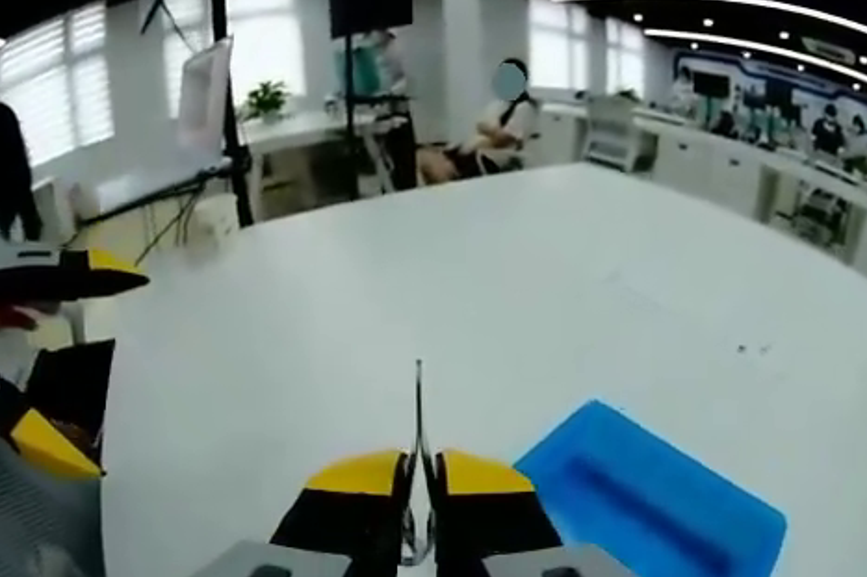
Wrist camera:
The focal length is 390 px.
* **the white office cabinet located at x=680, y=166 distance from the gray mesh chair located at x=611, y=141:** 58.9 centimetres
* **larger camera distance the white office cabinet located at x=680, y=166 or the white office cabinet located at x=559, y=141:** the white office cabinet located at x=559, y=141
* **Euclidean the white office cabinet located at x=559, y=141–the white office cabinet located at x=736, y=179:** 144.7 centimetres
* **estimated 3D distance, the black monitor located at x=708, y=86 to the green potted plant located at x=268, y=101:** 515.8 centimetres
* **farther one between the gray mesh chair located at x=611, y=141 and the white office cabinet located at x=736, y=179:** the gray mesh chair
